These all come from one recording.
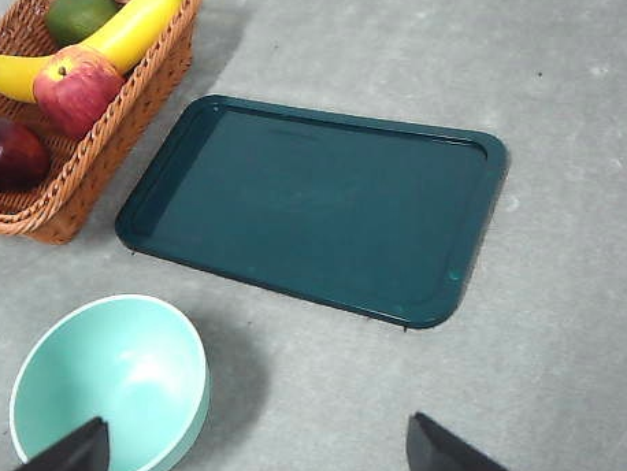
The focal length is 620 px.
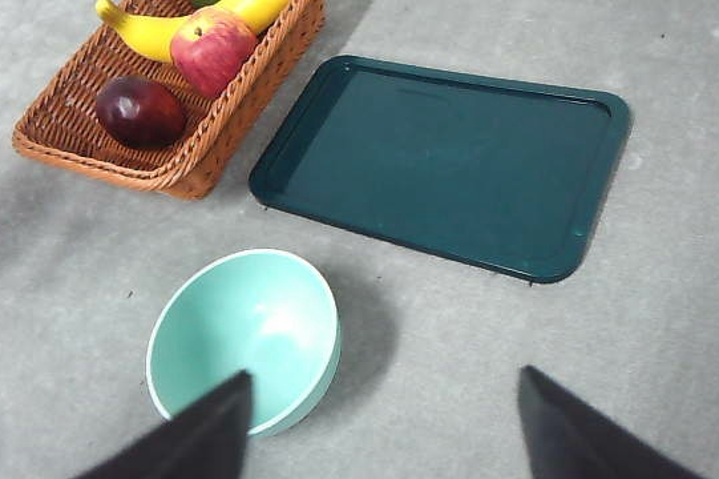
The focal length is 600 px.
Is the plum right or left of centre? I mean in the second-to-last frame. left
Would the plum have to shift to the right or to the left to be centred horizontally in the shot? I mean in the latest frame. right
